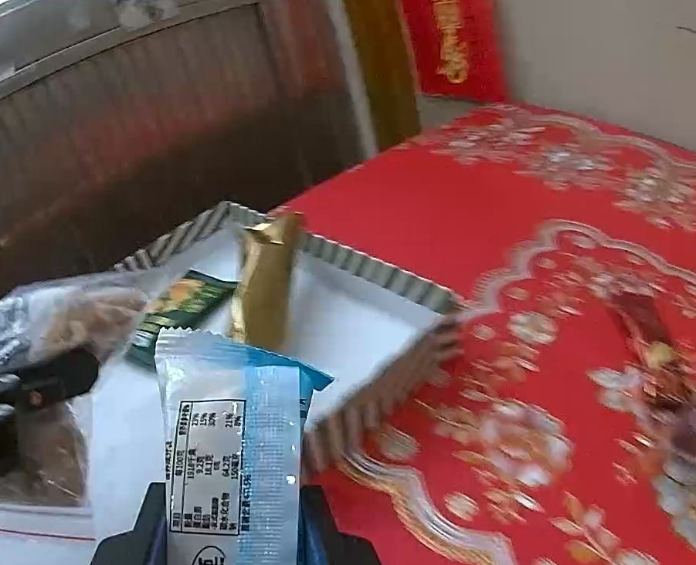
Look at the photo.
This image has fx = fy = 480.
distance from the spot at pixel (211, 127) to the blue-and-white packet at (233, 500)? (in centimeters) Reply in plain English. The real-world distance between the spot at pixel (211, 127) and the blue-and-white packet at (233, 500) is approximately 58.0 cm.
distance from the spot at pixel (231, 492) to the spot at pixel (445, 76)? (in centimeters) Reply in plain English. The real-world distance between the spot at pixel (231, 492) and the spot at pixel (445, 76) is approximately 74.5 cm.
distance from the spot at pixel (610, 145) to the spot at pixel (5, 208)? (in centimeters) Reply in plain English. The real-world distance between the spot at pixel (610, 145) and the spot at pixel (5, 208) is approximately 69.3 cm.
distance from the spot at pixel (32, 360) to the spot at pixel (69, 550)? (in centimeters) Reply in plain English. The real-world distance between the spot at pixel (32, 360) and the spot at pixel (69, 550) is approximately 10.8 cm.
how far away is the spot at pixel (69, 550) from the camera in this shot
(in centimeters) Reply in plain English. From the lens, the spot at pixel (69, 550) is about 17.4 cm away.
Distance of the blue-and-white packet at (233, 500) from the lens? (in centimeters) Reply in plain English. Relative to the camera, the blue-and-white packet at (233, 500) sits at a depth of 9.3 cm.
